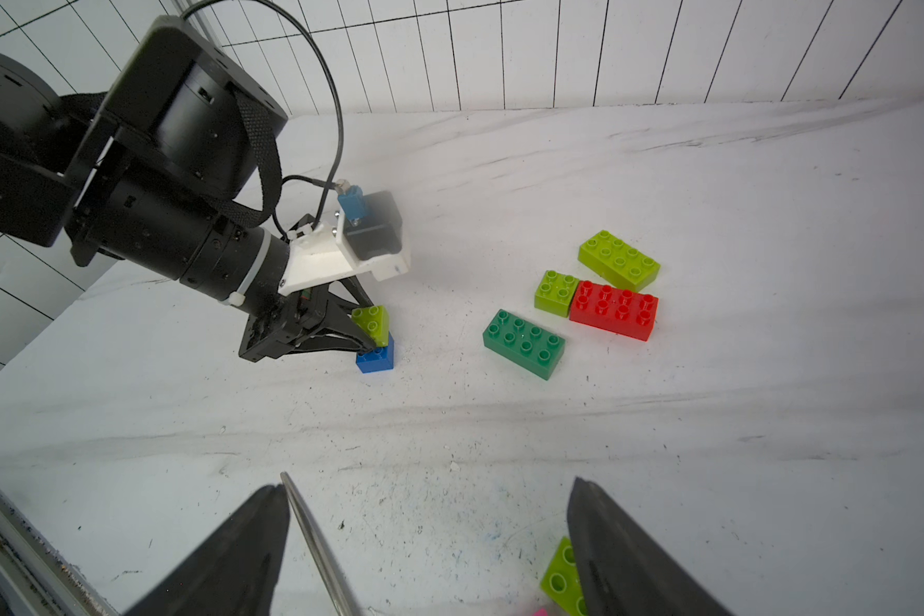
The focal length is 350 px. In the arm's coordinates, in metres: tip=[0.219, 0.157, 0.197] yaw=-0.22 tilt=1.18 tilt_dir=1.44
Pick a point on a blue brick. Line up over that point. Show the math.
Blue brick: pixel (378, 361)
Spot straight below the gripper: (485, 575)
Error right in the image ~ -0.083 m
Error up in the image ~ 0.152 m
Image right, in the arm's axes = (cos(yaw), sin(yaw)) = (cos(-0.22), sin(-0.22)) = (0.976, -0.218)
Image up, in the arm's axes = (-sin(yaw), cos(yaw)) = (0.218, 0.976)
Move = error right * image right + error up * image up = -0.083 * (0.976, -0.218) + 0.152 * (0.218, 0.976) = (-0.048, 0.166) m
New position = tip + move = (0.219, 0.157) + (-0.048, 0.166) = (0.171, 0.323) m
Distance to move = sqrt((-0.048)**2 + 0.166**2) = 0.173 m
Already lined up (within 0.02 m)? 0.173 >= 0.02, so no
